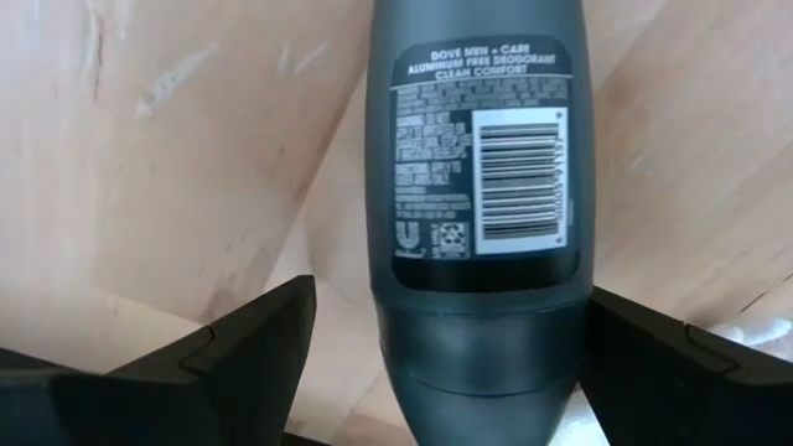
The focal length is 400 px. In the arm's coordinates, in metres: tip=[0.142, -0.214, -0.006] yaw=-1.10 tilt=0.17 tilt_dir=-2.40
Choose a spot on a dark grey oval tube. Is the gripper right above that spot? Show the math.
Dark grey oval tube: at (480, 156)
Going straight down, the gripper lands at: (436, 296)
Offset right in the image ≈ 0.002 m
Offset up in the image ≈ 0.050 m
Image right, in the arm's axes = (cos(yaw), sin(yaw)) = (cos(-1.10), sin(-1.10)) = (0.454, -0.891)
Image up, in the arm's axes = (-sin(yaw), cos(yaw)) = (0.891, 0.454)
Move = offset right · image right + offset up · image up = 0.002 · (0.454, -0.891) + 0.050 · (0.891, 0.454) = (0.045, 0.021) m
Target = tip + move = (0.142, -0.214) + (0.045, 0.021) = (0.187, -0.193) m
Distance to move = √(0.045² + 0.021²) = 0.050 m
Lined up (within 0.02 m)? 0.050 ≥ 0.02, so no
